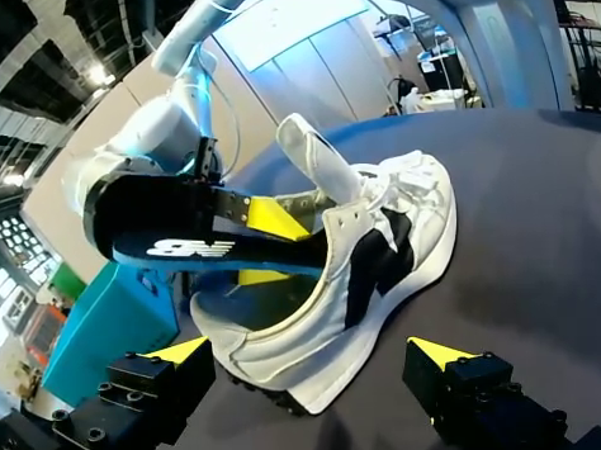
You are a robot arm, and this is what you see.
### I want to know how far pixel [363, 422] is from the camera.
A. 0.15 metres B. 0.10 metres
A

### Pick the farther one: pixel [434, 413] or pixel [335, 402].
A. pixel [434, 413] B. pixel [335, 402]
B

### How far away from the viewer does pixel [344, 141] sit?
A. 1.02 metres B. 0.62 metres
B

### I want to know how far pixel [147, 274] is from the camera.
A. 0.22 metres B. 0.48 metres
B

